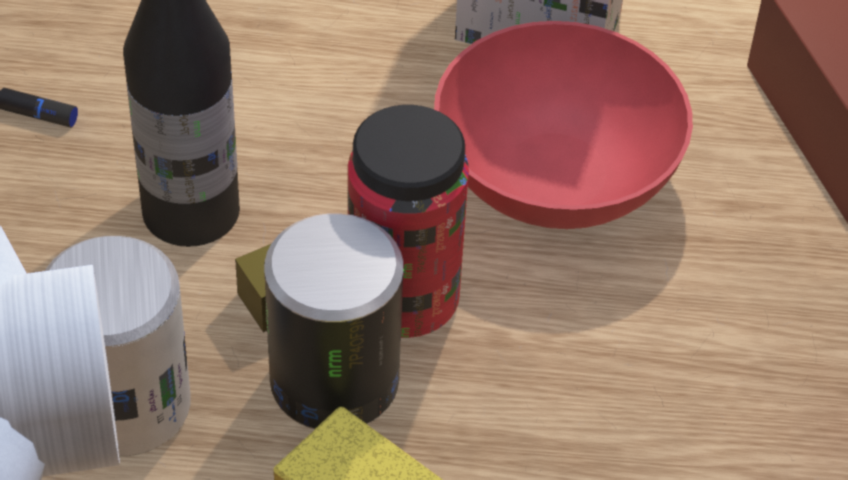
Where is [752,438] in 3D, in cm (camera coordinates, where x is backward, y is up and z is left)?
(-113.3, -11.2, -18.6)

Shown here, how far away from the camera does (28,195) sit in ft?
4.042

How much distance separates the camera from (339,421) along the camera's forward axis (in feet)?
3.567

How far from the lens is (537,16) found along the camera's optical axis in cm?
129.1

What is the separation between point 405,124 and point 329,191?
160 millimetres

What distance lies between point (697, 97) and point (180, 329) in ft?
1.352

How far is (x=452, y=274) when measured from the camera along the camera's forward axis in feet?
3.741

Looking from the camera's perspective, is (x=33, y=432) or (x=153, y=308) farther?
(x=153, y=308)

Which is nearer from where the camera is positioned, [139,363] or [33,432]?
[33,432]

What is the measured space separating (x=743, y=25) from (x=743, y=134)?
101mm

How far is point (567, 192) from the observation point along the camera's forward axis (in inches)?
48.90

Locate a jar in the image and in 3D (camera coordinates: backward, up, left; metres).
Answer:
(415, 204), at (-1.078, 0.019, 0.005)

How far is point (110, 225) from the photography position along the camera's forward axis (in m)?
1.219

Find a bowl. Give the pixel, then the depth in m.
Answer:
(566,122), 1.278 m

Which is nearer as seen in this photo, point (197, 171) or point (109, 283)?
point (109, 283)

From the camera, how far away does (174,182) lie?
1165 millimetres

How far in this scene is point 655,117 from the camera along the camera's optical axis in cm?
125.1

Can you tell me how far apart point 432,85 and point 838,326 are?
30.7 cm

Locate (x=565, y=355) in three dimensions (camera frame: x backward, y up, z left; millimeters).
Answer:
(-1166, -67, -82)
